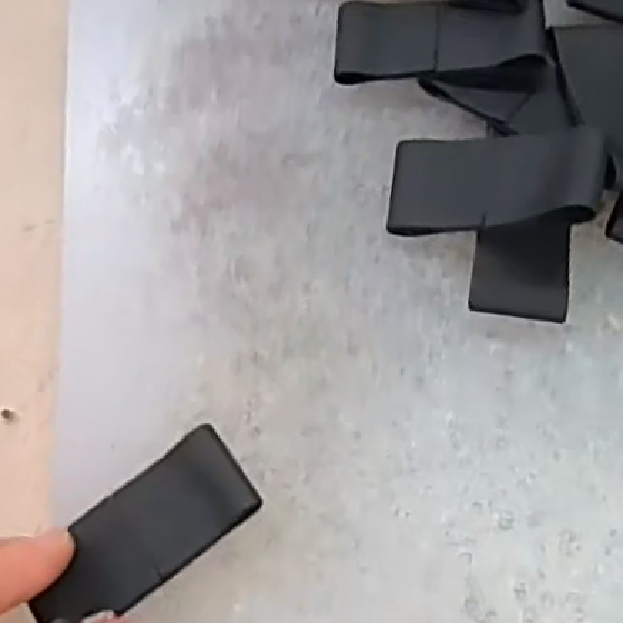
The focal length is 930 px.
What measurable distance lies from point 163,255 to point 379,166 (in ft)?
0.220

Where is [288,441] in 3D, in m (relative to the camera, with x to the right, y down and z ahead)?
(-0.006, 0.035, 0.247)

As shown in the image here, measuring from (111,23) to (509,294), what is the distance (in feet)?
0.481

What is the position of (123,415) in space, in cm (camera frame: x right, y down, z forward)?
(-5.0, 2.8, 25.0)

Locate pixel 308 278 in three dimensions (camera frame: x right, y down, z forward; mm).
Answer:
(-1, -9, 261)

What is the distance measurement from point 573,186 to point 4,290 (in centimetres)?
16.9

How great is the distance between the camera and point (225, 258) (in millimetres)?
264

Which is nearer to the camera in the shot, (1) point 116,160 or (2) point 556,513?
(2) point 556,513

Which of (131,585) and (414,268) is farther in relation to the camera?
(414,268)

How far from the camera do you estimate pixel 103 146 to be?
10.85 inches

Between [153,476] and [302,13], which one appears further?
[302,13]

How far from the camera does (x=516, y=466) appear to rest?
242 mm

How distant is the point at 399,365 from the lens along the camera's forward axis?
251 mm

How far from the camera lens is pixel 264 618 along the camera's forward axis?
0.233m

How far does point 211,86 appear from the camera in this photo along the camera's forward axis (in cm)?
27.9

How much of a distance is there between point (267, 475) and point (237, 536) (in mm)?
17

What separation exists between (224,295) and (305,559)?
75 mm

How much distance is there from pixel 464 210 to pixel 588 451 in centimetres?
7.3

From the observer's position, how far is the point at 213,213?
26.8cm

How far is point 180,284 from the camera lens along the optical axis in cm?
26.2

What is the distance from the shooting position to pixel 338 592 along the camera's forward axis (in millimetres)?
234

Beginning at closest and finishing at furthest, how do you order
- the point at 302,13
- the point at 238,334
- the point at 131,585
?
the point at 131,585, the point at 238,334, the point at 302,13

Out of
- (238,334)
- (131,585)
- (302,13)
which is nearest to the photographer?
(131,585)
